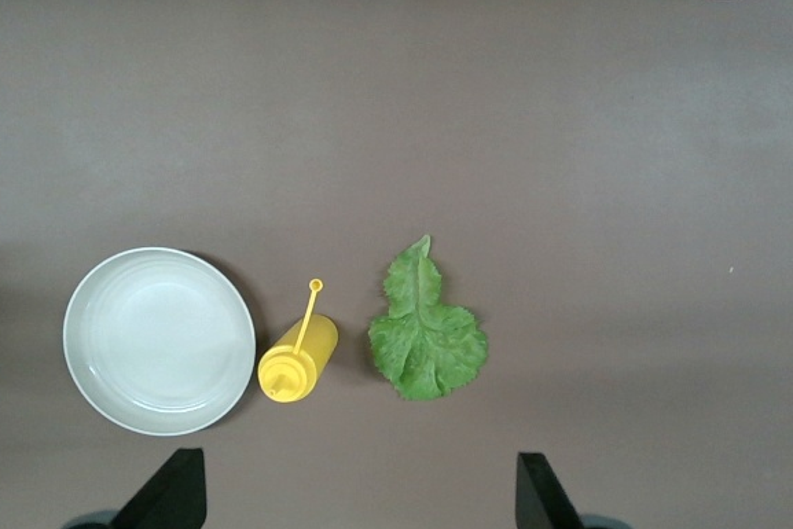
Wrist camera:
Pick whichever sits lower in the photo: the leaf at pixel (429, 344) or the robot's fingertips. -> The robot's fingertips.
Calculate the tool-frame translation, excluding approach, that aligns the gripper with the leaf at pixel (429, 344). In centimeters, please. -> Right 4.4 cm; down 5.9 cm.
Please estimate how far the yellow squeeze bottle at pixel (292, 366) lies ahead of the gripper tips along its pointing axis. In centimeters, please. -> Approx. 24.5 cm.
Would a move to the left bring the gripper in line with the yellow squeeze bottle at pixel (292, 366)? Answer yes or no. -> Yes.
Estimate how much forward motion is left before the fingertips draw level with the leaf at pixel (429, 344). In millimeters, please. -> Approx. 377 mm.
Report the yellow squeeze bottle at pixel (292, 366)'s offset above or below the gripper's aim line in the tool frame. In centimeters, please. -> Down 4.2 cm.
